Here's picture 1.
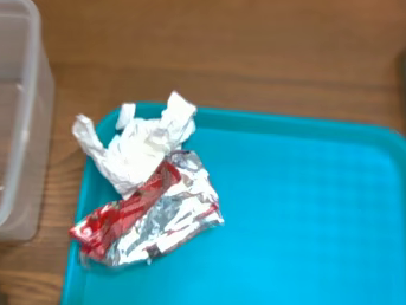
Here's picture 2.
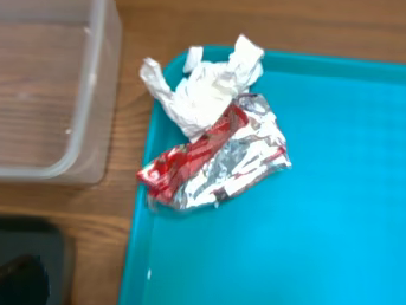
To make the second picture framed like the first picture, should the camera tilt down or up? Up
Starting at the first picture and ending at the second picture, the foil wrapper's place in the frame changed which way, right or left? Right
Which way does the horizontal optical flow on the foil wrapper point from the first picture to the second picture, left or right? Right
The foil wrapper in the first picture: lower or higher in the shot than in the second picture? Lower
